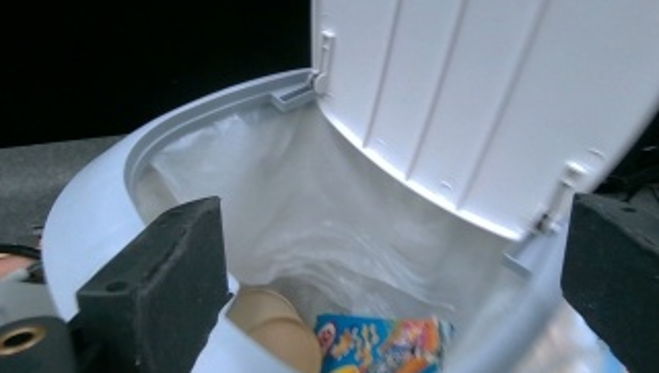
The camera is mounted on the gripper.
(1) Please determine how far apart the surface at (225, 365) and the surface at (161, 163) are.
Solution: 12.0 cm.
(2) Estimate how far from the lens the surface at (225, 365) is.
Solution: 12.9 cm.
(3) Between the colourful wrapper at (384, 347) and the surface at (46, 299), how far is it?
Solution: 20.6 cm.
